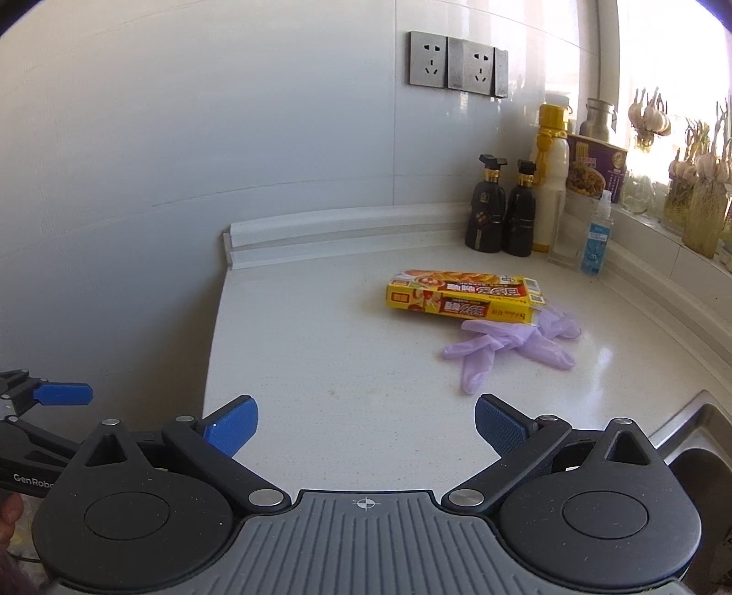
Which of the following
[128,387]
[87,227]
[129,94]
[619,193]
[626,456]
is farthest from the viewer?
[128,387]

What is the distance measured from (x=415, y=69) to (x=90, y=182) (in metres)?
0.51

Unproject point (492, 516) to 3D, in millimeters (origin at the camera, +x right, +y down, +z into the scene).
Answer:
(23, 38, 55)

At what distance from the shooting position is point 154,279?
472mm

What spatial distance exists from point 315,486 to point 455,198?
19.36 inches

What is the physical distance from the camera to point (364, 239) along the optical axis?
0.52 metres

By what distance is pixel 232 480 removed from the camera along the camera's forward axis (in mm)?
62

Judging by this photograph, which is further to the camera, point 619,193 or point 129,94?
point 619,193

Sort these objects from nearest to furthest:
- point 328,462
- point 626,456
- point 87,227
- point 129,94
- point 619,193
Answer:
point 626,456 → point 328,462 → point 129,94 → point 87,227 → point 619,193

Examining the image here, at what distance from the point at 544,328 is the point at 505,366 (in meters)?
0.08

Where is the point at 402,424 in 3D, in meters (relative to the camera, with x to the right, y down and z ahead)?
(0.024, 0.080, 0.247)

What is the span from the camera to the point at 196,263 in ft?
1.58

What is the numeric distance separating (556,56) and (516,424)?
0.68 meters

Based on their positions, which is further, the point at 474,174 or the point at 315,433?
the point at 474,174

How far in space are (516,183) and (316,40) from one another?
39.1cm

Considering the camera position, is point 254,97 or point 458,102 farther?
point 458,102

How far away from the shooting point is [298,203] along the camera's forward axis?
48.2 centimetres

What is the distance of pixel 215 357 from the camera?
1.007 ft

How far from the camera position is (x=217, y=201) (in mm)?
443

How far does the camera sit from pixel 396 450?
0.744 ft

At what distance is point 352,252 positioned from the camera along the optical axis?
515mm

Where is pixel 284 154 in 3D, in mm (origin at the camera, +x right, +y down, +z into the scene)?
(-120, -228, 436)

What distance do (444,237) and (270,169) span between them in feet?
0.98
